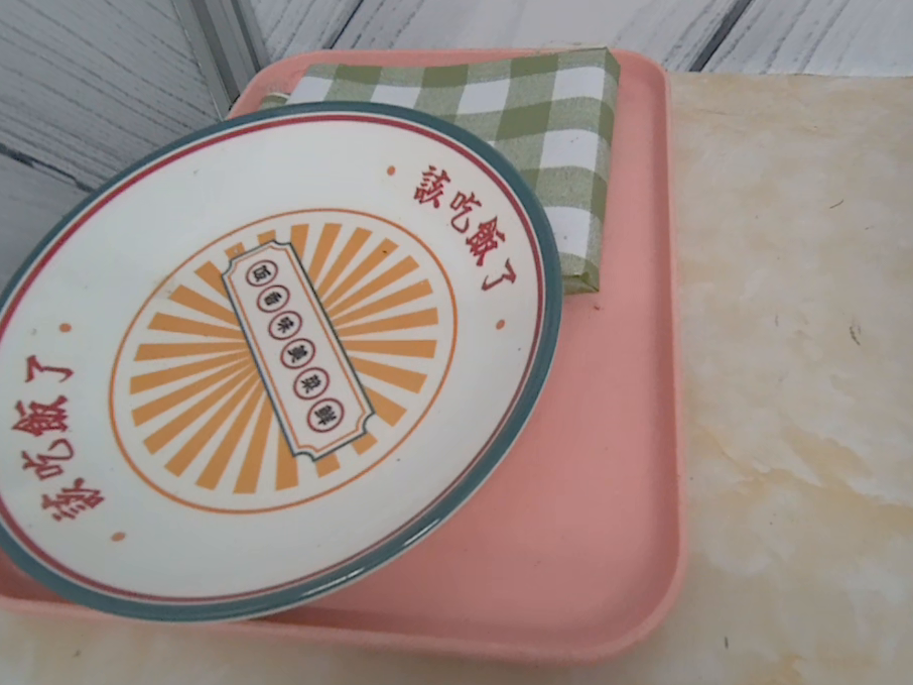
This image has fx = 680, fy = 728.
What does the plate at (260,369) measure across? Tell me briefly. I'd estimate 196 mm.
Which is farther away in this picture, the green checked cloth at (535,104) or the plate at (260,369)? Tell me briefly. I'd go with the green checked cloth.
